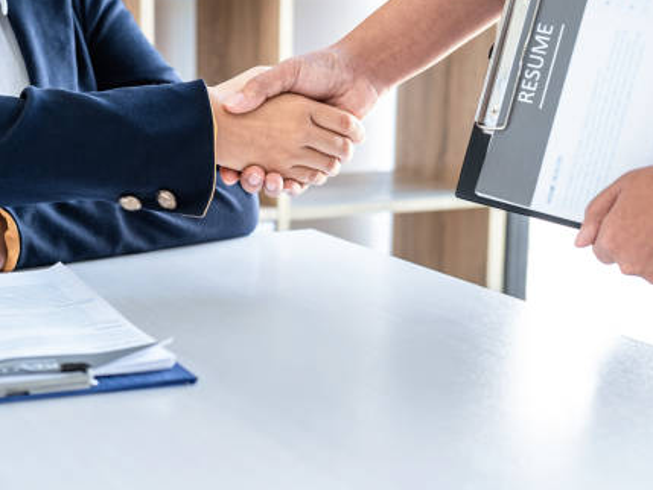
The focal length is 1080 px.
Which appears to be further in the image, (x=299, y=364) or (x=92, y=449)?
(x=299, y=364)

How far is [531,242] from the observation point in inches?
119

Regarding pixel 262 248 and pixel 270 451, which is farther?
pixel 262 248

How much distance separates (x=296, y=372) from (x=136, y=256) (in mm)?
482

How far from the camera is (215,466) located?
0.71m

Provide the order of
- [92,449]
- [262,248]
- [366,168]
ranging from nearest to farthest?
[92,449], [262,248], [366,168]

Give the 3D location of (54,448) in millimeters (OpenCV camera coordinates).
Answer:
(-187, 140, 735)

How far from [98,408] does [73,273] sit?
0.42 metres

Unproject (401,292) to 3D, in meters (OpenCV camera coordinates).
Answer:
(0.08, 0.05, 1.17)

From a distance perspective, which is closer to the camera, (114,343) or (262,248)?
(114,343)

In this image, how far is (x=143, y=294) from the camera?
115 cm

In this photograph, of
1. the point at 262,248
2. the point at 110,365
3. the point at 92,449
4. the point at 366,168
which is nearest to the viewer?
the point at 92,449

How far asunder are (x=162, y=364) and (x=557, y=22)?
0.51 meters

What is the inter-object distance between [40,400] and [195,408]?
122 millimetres

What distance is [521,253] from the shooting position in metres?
2.95

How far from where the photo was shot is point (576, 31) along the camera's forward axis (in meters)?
1.05

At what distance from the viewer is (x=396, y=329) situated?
3.41 feet

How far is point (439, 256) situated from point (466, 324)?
188 cm

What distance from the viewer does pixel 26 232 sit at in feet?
4.13

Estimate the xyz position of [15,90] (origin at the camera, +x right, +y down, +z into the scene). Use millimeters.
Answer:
(-469, -234, 1612)

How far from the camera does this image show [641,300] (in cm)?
287

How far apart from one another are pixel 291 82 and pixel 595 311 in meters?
1.78

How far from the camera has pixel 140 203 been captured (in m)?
1.19
